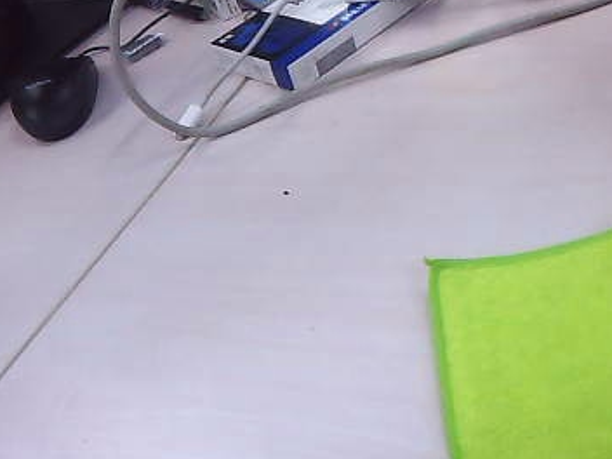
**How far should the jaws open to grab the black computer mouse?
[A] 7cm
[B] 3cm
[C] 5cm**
A

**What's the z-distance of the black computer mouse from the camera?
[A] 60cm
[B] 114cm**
A

